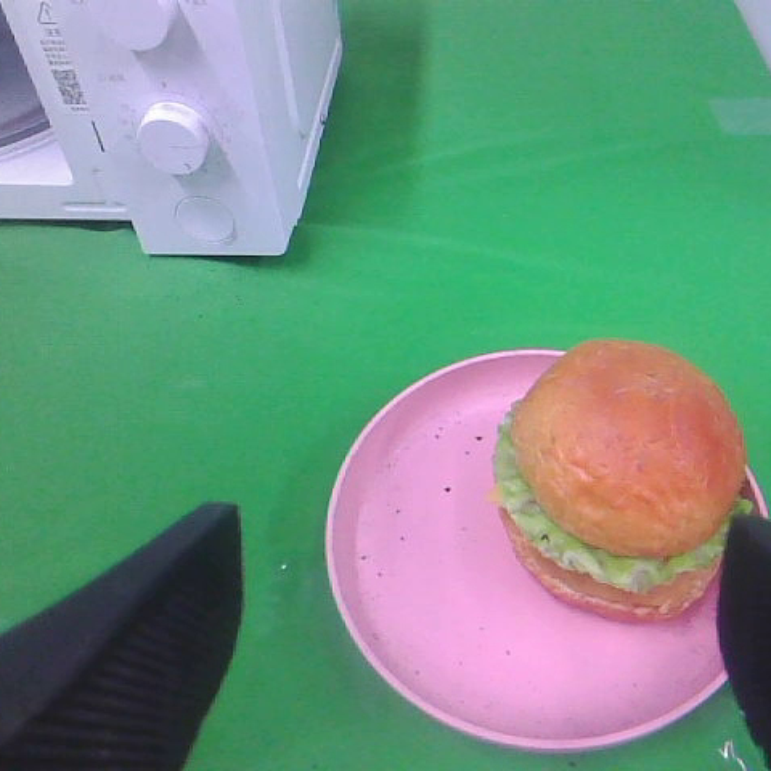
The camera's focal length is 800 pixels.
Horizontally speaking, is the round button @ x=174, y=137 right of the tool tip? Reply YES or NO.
NO
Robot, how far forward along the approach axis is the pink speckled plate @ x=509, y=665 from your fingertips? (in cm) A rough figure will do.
19 centimetres
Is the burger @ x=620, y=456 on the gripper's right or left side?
Right
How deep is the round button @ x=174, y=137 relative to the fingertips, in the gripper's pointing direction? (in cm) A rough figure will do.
37 centimetres
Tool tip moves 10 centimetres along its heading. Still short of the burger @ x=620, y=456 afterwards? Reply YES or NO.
YES
